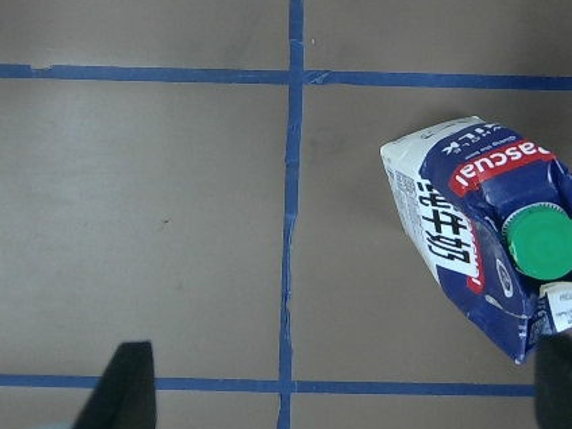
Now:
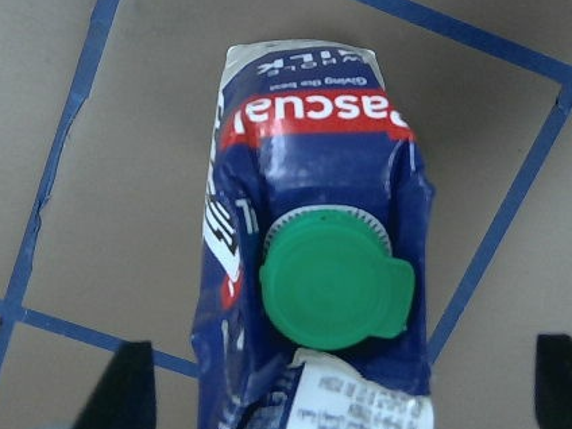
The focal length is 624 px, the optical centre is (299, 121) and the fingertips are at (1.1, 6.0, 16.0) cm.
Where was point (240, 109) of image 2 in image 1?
[457, 174]
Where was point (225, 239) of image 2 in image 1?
[457, 256]
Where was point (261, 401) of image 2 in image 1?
[533, 318]
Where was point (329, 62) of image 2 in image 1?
[486, 134]
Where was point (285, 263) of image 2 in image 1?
[521, 240]
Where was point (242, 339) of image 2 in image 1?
[511, 289]
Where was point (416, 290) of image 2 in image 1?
out of view
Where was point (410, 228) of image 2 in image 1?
out of view
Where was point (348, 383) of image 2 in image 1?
out of view
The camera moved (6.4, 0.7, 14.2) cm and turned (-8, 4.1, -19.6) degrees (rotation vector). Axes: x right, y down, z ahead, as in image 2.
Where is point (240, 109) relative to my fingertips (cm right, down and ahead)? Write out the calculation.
Same point in image 1: (457, 174)
Lens distortion: small
With the camera's turn undone = (457, 174) rotated by (8, -4.1, 19.6) degrees = (398, 130)
Disparity in x = 398 - 240 = 158 px
Pixels from centre = 398 - 299 = 99 px
Depth = (focal length · move right - pixels from centre · move ahead) / disparity = (624 · 6.4 - 99 · 14.2) / 158 = (3993.6 - 1405.8) / 158 = 2587.8 / 158 = 16.4 cm
Right of the camera = (x - centre x) · depth / focal length = (240 - 299) · 16.4 / 624 = -1.6 cm
Down from the camera = (y - centre y) · depth / focal length = (109 - 121) · 16.4 / 624 = -0.3 cm
Offset = (right, down, depth) - fingertips = (-1.6, -0.3, 16.4) - (1.1, 6.0, 16.0) = (-2.7, -6.3, 0.4) cm
Between the fingers? no
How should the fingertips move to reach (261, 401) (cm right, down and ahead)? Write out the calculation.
Same point in image 1: (533, 318)
Lens distortion: small
With the camera's turn undone = (533, 318) rotated by (8, -4.1, 19.6) degrees = (416, 279)
Disparity in x = 416 - 261 = 155 px
Pixels from centre = 416 - 299 = 117 px
Depth = (focal length · move right - pixels from centre · move ahead) / disparity = (624 · 6.4 - 117 · 14.2) / 155 = (3993.6 - 1661.4) / 155 = 2332.2 / 155 = 15.0 cm
Right of the camera = (x - centre x) · depth / focal length = (261 - 299) · 15.0 / 624 = -0.9 cm
Down from the camera = (y - centre y) · depth / focal length = (401 - 121) · 15.0 / 624 = 6.7 cm
Offset = (right, down, depth) - fingertips = (-0.9, 6.7, 15.0) - (1.1, 6.0, 16.0) = (-2.0, 0.7, -1.0) cm
Between the fingers? maybe
